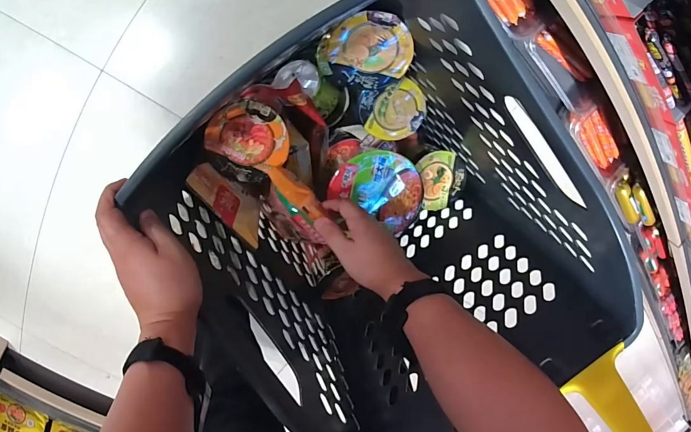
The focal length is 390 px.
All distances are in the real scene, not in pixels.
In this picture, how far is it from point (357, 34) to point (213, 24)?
1.267 feet

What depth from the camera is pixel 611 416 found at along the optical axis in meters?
0.29

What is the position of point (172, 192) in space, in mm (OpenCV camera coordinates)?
(-187, -30, 390)

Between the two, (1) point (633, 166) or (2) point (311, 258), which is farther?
(1) point (633, 166)

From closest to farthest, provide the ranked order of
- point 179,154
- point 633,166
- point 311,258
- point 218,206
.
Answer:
point 179,154 < point 218,206 < point 311,258 < point 633,166

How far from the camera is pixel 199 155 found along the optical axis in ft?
1.46

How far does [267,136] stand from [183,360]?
0.28 m

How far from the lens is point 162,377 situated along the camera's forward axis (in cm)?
23.6

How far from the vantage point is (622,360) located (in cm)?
172.4

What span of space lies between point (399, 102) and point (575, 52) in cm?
38.1

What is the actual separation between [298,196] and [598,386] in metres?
0.41

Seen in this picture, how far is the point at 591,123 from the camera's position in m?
0.69

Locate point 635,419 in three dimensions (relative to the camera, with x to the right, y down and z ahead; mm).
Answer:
(300, 201, 274)

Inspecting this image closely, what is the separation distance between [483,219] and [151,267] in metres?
0.49

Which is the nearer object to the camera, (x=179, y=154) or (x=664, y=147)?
(x=179, y=154)

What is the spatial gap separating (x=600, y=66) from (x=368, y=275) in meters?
0.44

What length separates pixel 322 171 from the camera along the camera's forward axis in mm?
592

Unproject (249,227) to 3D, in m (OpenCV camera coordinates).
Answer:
(-0.123, 0.013, 0.488)

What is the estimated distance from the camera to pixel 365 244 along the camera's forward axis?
17.14 inches

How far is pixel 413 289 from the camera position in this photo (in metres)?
0.38

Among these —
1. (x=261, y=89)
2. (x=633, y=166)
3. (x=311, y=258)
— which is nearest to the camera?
(x=261, y=89)

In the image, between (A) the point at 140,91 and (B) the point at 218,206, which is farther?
(A) the point at 140,91

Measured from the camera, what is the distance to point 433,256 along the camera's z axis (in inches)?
23.41
